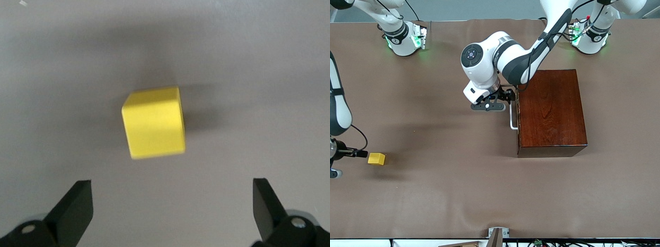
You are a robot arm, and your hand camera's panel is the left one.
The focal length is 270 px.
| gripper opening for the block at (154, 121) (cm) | 5.2 |
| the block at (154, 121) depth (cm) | 23.6 |
